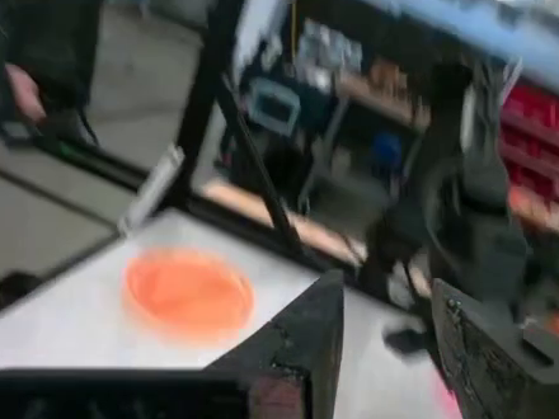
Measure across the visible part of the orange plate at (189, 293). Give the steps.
Real size ≈ 15.1 cm
Opposite edges: (126, 282), (252, 307)
Size in pixels = √((252 − 126)² + (307 − 282)²) = 128 px
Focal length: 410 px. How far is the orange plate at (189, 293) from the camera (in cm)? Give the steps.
Depth = focal length × real size / size in pixels = 410 × 15.1 / 128 = 48.4 cm
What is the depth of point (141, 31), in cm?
477.1
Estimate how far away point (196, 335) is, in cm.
45.7
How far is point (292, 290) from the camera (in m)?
0.607
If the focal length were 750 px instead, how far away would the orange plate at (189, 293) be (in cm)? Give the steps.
Depth = focal length × real size / size in pixels = 750 × 15.1 / 128 = 88.5 cm
